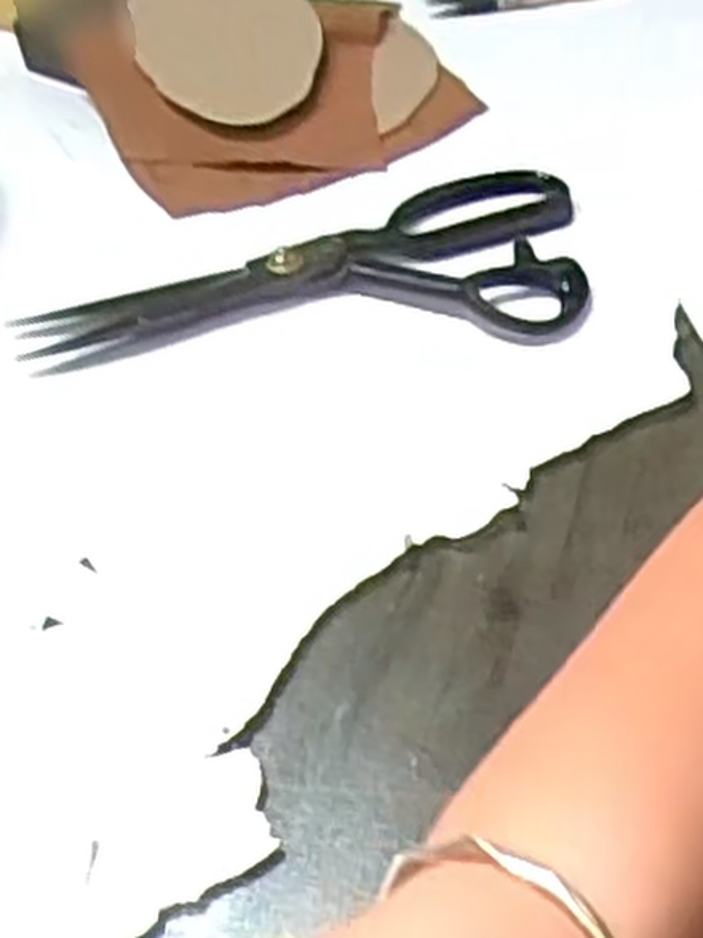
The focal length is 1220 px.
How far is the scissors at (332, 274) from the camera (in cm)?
52.7
